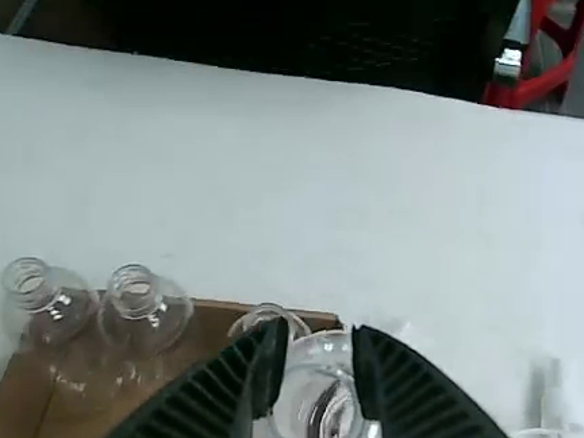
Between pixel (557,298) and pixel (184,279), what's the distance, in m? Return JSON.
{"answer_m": 0.238}

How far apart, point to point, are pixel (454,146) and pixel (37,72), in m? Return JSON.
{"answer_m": 0.318}

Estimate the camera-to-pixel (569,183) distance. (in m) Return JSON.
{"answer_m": 0.438}

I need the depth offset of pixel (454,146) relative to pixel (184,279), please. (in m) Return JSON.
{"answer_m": 0.072}

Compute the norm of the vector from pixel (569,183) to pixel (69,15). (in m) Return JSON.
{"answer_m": 1.218}

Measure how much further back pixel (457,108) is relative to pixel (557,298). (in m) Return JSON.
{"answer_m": 0.095}

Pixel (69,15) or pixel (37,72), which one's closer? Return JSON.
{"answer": "pixel (37,72)"}

